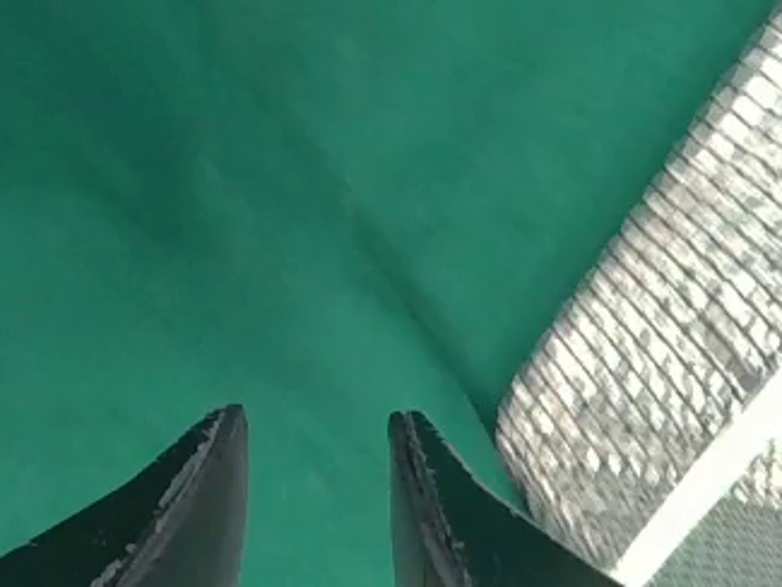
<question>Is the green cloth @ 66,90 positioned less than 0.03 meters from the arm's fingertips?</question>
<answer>No</answer>
